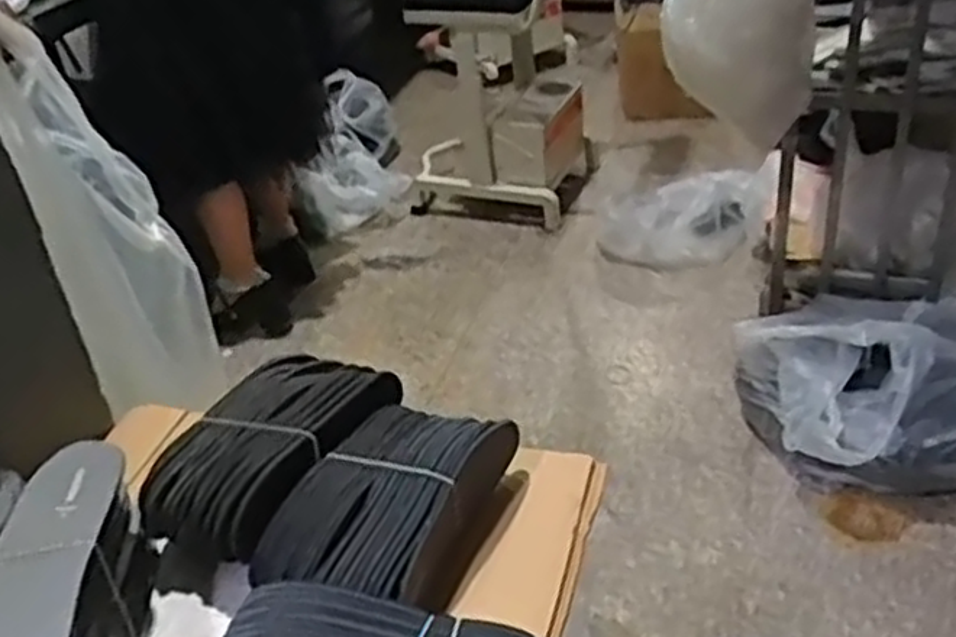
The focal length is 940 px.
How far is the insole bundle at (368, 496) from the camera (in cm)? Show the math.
Edge pixels: (252, 585), (517, 426)
Real size ≈ 22.9 cm
Apparent size = √((517 - 252)² + (585 - 426)²) = 309 px
Distance from the camera = focal length · real size / apparent size = 940 · 22.9 / 309 = 69.7 cm
